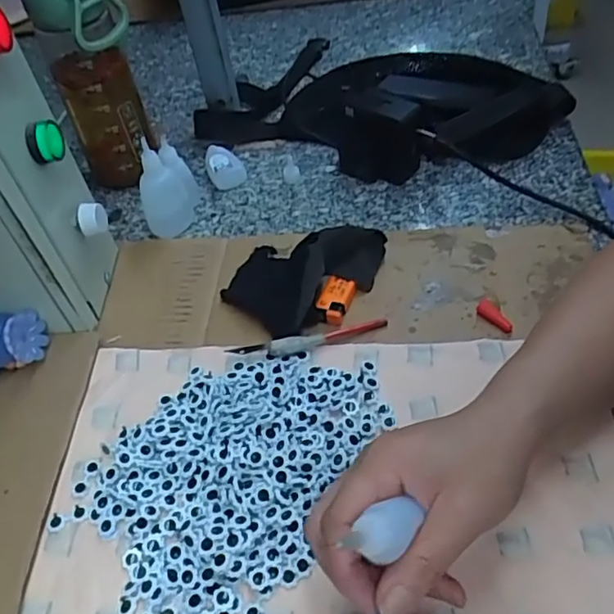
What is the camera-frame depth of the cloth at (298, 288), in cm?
48.4
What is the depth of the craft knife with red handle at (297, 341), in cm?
45.2
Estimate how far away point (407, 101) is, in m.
0.60
